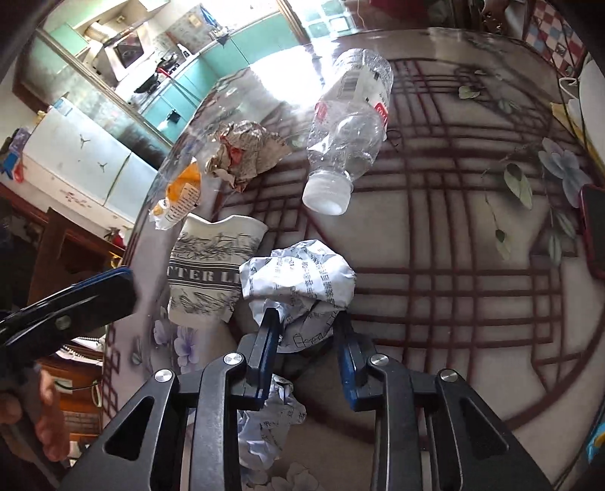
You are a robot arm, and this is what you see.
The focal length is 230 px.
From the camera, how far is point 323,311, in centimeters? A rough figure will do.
10 centimeters.

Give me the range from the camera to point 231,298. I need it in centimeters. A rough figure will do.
17 centimeters.

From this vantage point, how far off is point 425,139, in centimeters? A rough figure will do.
17 centimeters.

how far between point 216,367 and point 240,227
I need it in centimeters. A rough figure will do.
12 centimeters.

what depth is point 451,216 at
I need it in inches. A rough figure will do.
5 inches.

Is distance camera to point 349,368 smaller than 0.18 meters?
Yep.

